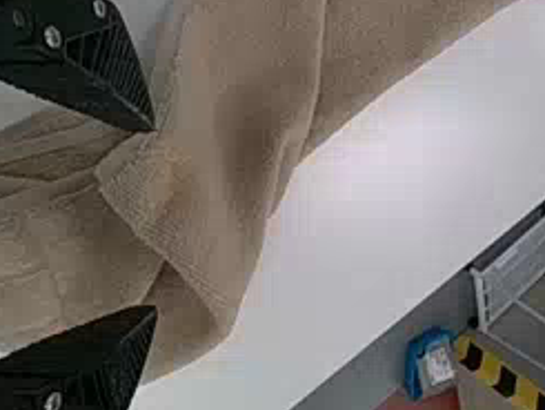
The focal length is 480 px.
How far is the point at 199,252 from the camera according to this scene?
11.00 inches

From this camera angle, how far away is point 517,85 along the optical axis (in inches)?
19.24

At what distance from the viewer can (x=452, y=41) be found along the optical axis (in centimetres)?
34.8

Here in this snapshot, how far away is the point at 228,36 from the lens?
296 mm

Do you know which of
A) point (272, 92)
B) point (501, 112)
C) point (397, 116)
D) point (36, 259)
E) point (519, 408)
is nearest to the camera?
point (36, 259)

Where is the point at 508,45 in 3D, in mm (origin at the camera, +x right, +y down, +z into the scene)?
(237, -160, 462)

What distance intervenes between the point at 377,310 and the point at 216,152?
28.7 centimetres

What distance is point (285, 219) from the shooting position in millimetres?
403

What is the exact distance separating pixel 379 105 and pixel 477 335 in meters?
2.094

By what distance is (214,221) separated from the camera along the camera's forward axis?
0.943 feet

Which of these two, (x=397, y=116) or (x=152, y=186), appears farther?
(x=397, y=116)

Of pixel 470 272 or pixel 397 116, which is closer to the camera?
pixel 397 116

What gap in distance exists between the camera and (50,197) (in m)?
0.256

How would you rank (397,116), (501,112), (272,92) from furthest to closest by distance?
(501,112)
(397,116)
(272,92)

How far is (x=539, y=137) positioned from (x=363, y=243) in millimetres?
270

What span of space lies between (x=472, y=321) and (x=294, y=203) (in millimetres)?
2138

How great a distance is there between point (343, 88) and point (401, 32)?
0.057 m

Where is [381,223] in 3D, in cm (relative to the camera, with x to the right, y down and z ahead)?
(10.6, 1.8, 45.9)

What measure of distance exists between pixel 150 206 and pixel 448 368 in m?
2.052

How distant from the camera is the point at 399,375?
2079 mm

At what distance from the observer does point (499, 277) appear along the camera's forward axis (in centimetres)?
206.0

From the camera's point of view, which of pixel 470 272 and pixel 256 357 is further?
pixel 470 272

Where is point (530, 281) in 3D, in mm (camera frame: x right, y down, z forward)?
(1273, 379, 2234)
